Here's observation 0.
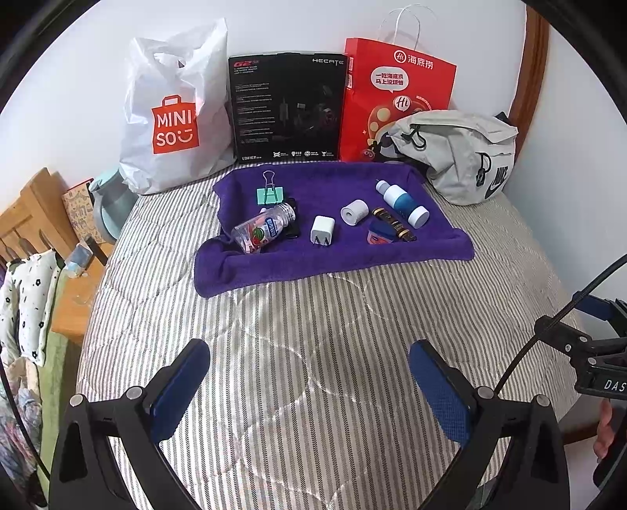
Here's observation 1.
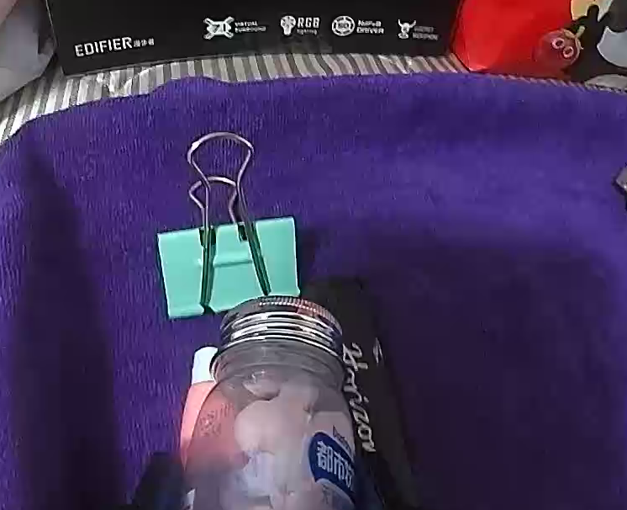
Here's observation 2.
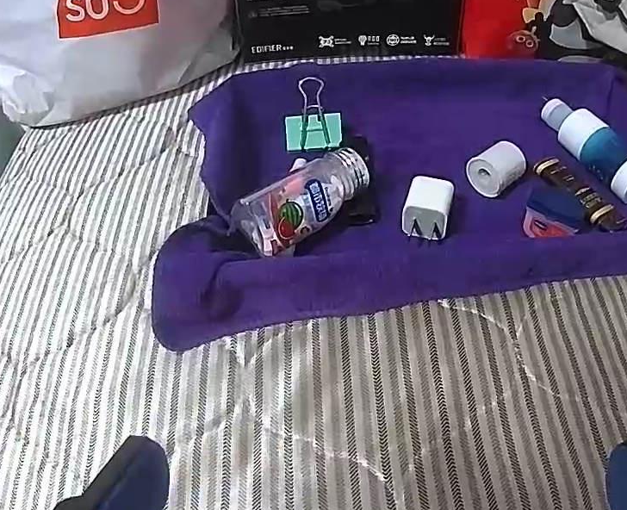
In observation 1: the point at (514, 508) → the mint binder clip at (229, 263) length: 11.3 centimeters
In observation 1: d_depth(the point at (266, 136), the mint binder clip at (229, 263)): 3.1 centimeters
